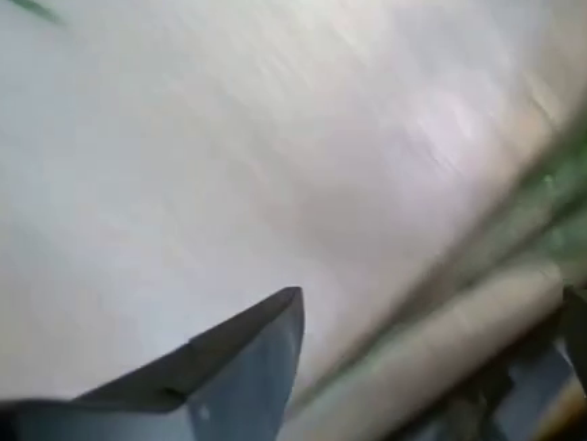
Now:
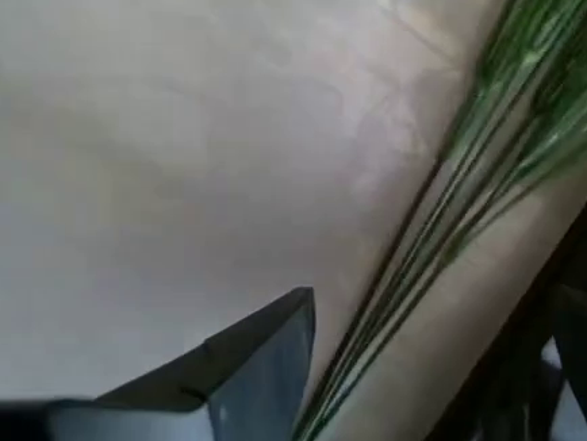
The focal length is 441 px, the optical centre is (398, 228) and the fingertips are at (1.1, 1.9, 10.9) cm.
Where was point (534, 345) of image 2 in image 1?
[507, 364]
